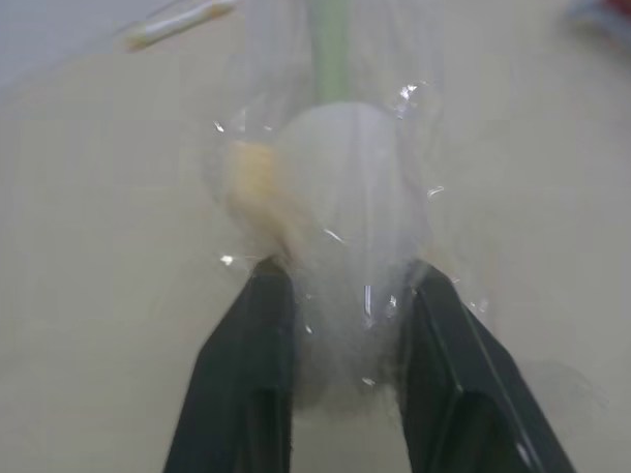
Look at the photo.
What is the distance between the camera and the spot at pixel 362,279 in m? Round it. Format: JSON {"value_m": 0.07}
From where this photo was taken, how far away is the spot at pixel 341,402 in m? Round it. Format: JSON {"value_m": 0.08}
What depth does the camera see the spot at pixel 351,370 at in m? Round it. Format: JSON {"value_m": 0.08}
